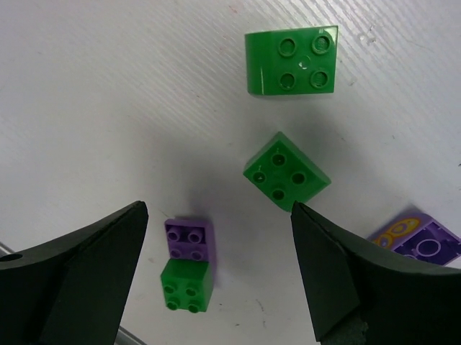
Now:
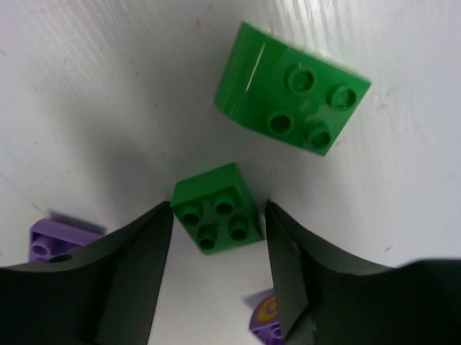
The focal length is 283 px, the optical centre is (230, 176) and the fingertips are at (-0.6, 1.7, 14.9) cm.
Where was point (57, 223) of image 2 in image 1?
[179, 218]
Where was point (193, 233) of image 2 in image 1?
[264, 188]
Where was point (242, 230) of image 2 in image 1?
[299, 174]
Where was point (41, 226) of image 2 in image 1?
[170, 221]
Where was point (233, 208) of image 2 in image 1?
[285, 158]
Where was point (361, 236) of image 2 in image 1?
[420, 157]
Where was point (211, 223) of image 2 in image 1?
[275, 176]
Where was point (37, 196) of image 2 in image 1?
[164, 208]
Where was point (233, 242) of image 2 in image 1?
[297, 186]
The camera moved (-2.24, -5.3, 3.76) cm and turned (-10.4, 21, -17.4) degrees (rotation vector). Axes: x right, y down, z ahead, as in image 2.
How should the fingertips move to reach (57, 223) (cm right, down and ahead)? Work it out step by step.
Same point in image 1: (179, 218)
Lens distortion: small
With the camera's turn undone = (179, 218) rotated by (10.4, -21, 17.4) degrees = (56, 132)
Shift in y = 132 - 223 = -91 px
Pixels from centre = 132 - 176 = -44 px
Depth = (focal length · move down - pixels from centre · move ahead) / shift = (283 · (-5.3) - (-44) · 3.76) / (-91) = (-1499.9 - (-165.44)) / (-91) = -1334.46 / (-91) = 14.7 cm
Right of the camera = (x - centre x) · depth / focal length = (57 - 230) · 14.7 / 283 = -9.0 cm
Down from the camera = (y - centre y) · depth / focal length = (223 - 176) · 14.7 / 283 = 2.4 cm
From the fingertips = (right, down, depth) - fingertips = (-9.0, 2.4, 14.7) - (-0.6, 1.7, 14.9) = (-8.4, 0.7, -0.2) cm
Is that point where the fingertips would close? no
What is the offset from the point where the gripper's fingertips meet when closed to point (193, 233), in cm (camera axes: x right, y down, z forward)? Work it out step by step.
Same point in image 1: (264, 188)
Lens distortion: small
With the camera's turn undone = (264, 188) rotated by (10.4, -21, 17.4) degrees = (163, 130)
Shift in y = 130 - 233 = -103 px
Pixels from centre = 130 - 176 = -46 px
Depth = (focal length · move down - pixels from centre · move ahead) / shift = (283 · (-5.3) - (-46) · 3.76) / (-103) = (-1499.9 - (-172.96)) / (-103) = -1326.94 / (-103) = 12.9 cm
Right of the camera = (x - centre x) · depth / focal length = (193 - 230) · 12.9 / 283 = -1.7 cm
Down from the camera = (y - centre y) · depth / focal length = (233 - 176) · 12.9 / 283 = 2.6 cm
From the fingertips = (right, down, depth) - fingertips = (-1.7, 2.6, 12.9) - (-0.6, 1.7, 14.9) = (-1.1, 0.9, -2.0) cm
Is that point where the fingertips would close? yes
